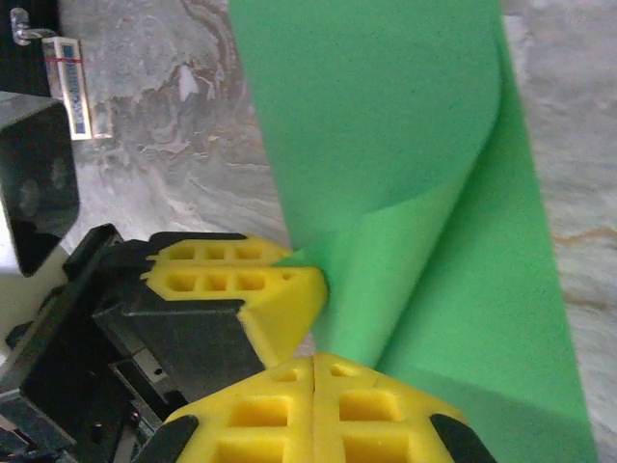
A string stretched from the spot at pixel (472, 63) to the spot at pixel (37, 31) would measure 42.9cm.
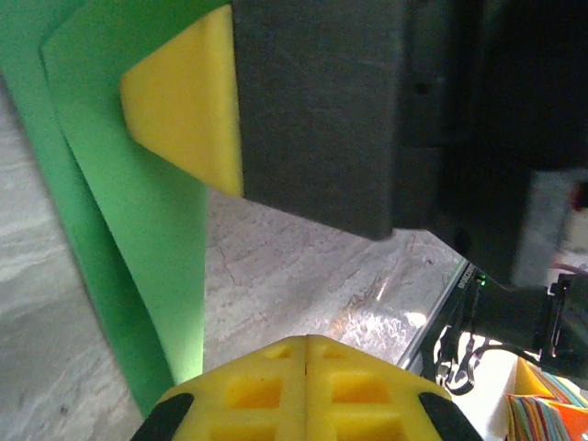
A string stretched from the spot at pixel (164, 272) to the spot at pixel (215, 106) would measure 6.2cm.
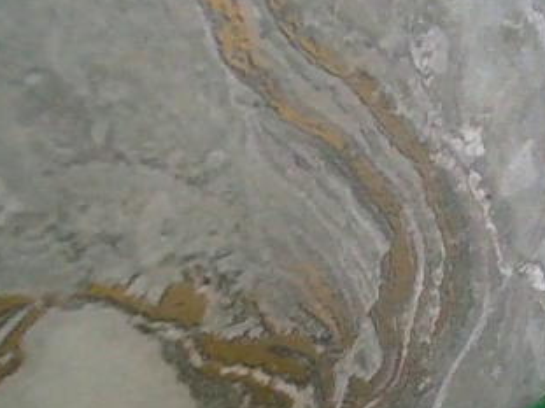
A string stretched from the spot at pixel (388, 295) to the spot at pixel (407, 151) would measure 1.9cm.
